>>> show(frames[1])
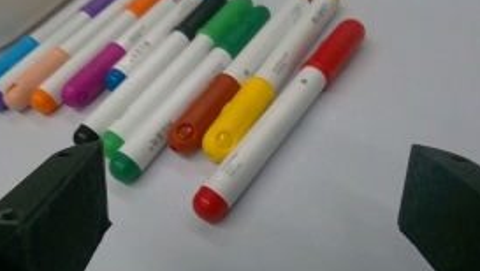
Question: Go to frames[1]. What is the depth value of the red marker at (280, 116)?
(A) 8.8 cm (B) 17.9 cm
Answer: (B)

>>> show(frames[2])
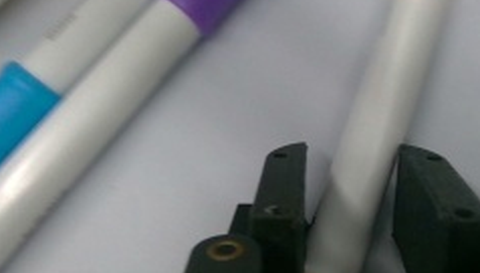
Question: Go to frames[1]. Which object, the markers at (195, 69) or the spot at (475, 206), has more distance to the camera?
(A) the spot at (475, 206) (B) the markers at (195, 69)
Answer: (B)

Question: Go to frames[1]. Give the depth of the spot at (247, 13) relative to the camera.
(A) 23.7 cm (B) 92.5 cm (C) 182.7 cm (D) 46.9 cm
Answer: (A)

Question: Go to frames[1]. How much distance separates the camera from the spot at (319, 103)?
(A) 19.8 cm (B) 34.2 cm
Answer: (A)

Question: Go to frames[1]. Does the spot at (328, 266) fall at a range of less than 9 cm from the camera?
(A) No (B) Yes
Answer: (A)

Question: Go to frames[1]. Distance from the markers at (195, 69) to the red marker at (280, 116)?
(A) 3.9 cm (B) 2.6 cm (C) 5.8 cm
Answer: (C)

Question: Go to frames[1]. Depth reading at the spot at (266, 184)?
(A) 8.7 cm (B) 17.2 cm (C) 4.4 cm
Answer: (B)

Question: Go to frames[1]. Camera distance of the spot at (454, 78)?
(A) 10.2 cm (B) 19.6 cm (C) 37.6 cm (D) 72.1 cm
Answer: (B)

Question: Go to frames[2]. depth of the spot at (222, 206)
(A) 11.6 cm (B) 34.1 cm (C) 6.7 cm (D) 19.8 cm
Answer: (A)

